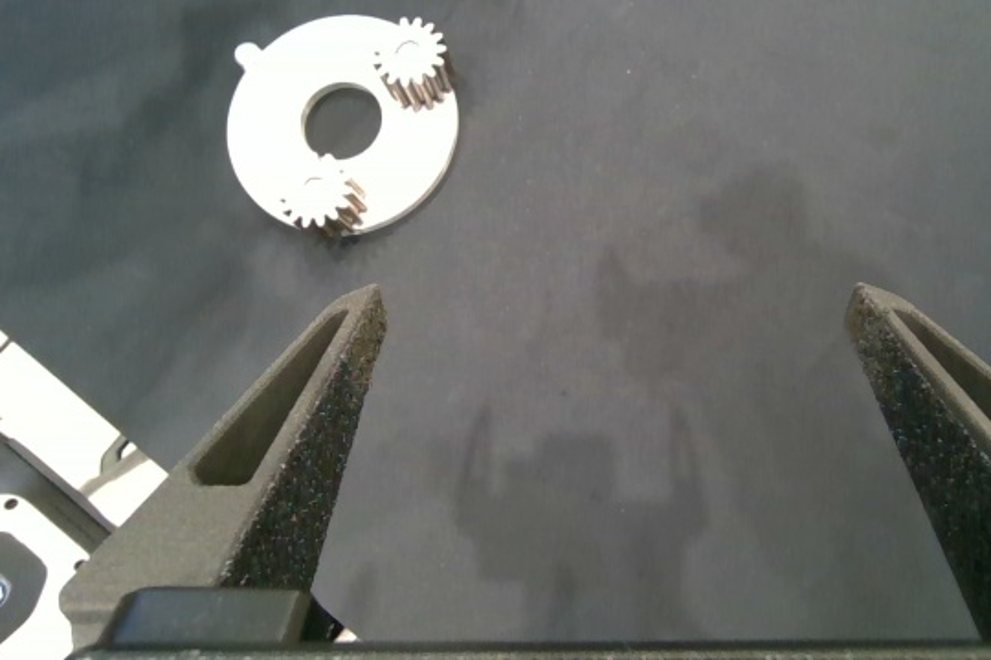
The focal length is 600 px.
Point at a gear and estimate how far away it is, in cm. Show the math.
Location: (411, 63)
Endpoints: (389, 91), (443, 37)
Apparent size = √((443 − 389)² + (91 − 37)²) = 76 px
Actual size ≈ 4.4 cm
Depth = focal length × actual size / apparent size = 600 × 4.4 / 76 = 34.7 cm
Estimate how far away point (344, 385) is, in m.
0.103
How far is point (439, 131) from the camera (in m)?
0.349
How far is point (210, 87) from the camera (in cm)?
36.7
